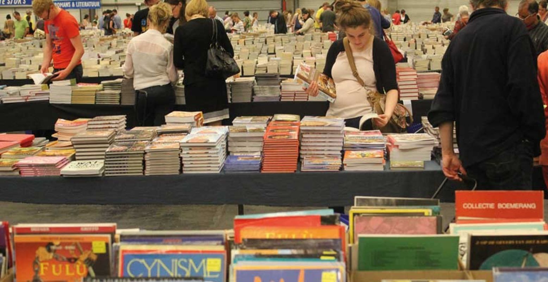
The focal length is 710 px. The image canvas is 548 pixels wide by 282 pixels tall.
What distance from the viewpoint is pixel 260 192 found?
12.3ft

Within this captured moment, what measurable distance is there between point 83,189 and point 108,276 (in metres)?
2.05

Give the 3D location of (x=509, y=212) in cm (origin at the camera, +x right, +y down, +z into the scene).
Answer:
(77, 23, 231)

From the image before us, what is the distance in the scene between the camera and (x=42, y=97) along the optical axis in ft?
21.4

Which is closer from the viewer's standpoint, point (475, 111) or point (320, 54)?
point (475, 111)

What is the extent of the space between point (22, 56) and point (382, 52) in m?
7.28

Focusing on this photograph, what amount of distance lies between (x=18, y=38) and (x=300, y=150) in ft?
61.8

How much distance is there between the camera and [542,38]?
586 centimetres

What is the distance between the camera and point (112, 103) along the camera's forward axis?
6.36 meters

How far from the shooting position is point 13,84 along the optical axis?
7.91m

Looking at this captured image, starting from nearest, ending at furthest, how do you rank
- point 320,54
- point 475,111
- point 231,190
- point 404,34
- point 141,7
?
point 475,111
point 231,190
point 320,54
point 404,34
point 141,7

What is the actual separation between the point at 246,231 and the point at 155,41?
3644mm

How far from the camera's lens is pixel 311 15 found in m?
21.4

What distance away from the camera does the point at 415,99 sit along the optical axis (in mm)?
5984

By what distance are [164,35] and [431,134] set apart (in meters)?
2.47

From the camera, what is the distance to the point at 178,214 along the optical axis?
18.1 ft

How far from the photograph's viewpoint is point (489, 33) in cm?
277

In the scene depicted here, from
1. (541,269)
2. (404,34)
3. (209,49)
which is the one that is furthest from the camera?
(404,34)

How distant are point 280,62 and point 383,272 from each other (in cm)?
599

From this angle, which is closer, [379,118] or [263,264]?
[263,264]

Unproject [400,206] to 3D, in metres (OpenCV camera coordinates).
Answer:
(0.40, 0.21, 2.22)

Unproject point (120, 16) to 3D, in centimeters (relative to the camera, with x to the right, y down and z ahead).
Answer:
(-722, -586, 3325)

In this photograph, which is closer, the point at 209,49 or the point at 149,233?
the point at 149,233
